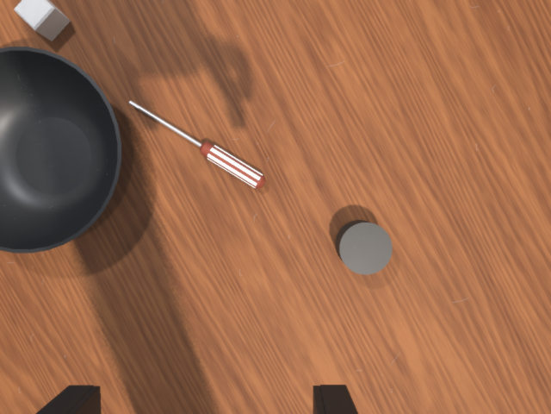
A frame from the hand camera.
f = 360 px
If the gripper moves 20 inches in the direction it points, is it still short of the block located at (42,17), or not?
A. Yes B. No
B
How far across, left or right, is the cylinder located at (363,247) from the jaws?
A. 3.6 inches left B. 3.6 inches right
B
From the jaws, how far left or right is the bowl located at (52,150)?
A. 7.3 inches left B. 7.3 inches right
A
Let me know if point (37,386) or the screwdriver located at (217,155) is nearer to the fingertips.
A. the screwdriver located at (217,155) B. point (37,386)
A
